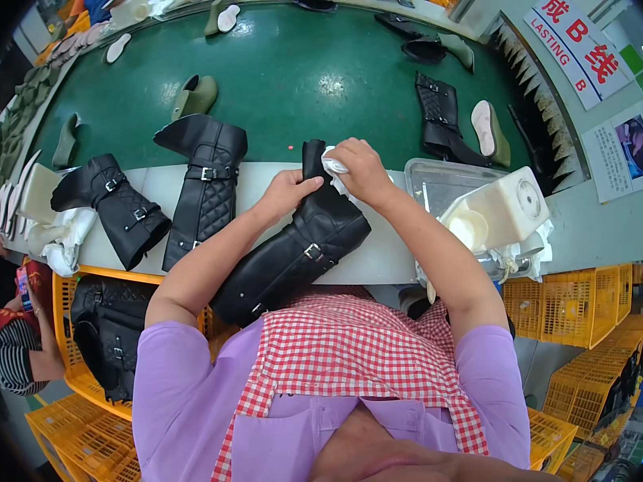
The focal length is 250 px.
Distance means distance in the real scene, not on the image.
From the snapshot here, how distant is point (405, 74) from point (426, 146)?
29.8cm

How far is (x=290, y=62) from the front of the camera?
607 mm

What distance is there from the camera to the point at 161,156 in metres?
0.528

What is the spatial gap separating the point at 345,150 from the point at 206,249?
255 mm

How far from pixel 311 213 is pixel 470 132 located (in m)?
0.630

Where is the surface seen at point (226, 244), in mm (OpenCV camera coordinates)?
(-137, 6, 340)

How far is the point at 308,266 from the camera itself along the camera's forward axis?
43.2 cm

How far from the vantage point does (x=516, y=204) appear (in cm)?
36.0

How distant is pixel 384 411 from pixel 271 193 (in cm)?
33.4

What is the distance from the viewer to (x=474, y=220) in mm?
455

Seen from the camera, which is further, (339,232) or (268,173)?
(268,173)

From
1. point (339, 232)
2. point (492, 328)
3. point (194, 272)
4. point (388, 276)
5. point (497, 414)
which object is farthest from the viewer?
point (388, 276)

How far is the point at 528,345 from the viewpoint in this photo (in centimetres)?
137.1

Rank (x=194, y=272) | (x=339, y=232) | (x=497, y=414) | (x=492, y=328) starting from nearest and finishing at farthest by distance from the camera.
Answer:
(x=497, y=414)
(x=492, y=328)
(x=194, y=272)
(x=339, y=232)

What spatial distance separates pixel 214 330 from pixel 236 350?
1.239 feet

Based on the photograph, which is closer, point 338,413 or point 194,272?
point 338,413

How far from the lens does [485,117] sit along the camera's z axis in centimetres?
58.6

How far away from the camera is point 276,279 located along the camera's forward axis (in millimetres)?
408

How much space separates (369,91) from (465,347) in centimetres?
67.5

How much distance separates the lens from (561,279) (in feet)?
2.901

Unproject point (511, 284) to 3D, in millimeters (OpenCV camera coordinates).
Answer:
(1284, 299, 1297)

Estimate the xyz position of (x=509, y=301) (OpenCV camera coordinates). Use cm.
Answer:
(128.0, 41.9, 129.8)

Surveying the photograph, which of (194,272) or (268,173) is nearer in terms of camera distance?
(194,272)
